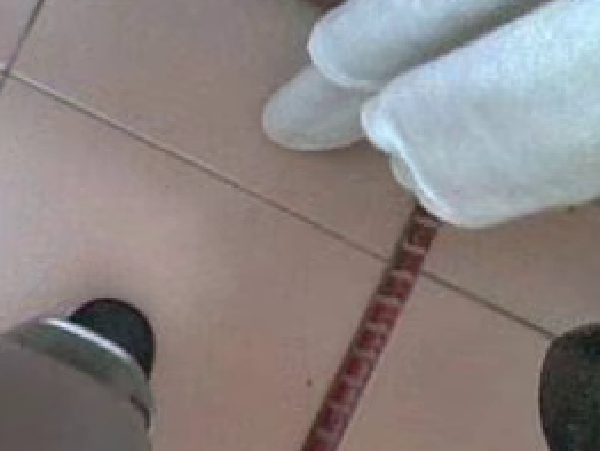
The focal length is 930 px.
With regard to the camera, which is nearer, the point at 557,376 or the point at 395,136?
the point at 557,376

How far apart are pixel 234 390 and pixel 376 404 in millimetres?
107

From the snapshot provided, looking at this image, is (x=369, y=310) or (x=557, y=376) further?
(x=369, y=310)

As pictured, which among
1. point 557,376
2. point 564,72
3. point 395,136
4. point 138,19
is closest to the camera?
point 557,376

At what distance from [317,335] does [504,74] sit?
1.314 feet

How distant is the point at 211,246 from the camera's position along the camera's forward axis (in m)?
0.638

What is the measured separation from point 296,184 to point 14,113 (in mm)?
198

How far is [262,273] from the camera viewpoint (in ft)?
2.112

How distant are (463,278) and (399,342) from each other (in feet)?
0.211

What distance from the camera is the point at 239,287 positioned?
25.24 inches

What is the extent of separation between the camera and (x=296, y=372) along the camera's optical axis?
0.647m

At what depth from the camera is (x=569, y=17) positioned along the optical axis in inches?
9.57

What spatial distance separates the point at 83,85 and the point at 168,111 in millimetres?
60

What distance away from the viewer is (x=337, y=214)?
0.652m

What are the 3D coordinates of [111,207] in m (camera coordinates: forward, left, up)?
(0.625, 0.130, 0.013)

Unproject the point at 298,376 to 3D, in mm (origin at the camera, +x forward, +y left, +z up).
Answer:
(647, 2, -106)

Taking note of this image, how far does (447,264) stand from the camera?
0.680m

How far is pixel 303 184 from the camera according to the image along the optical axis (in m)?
0.647

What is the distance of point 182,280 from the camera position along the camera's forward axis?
2.078 ft

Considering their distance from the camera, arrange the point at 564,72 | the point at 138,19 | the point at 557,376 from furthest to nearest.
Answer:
the point at 138,19 → the point at 564,72 → the point at 557,376

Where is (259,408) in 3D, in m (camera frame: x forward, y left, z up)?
(0.641, 0.029, -0.128)

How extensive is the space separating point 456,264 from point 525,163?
39.4 centimetres

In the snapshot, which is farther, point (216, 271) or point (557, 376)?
point (216, 271)
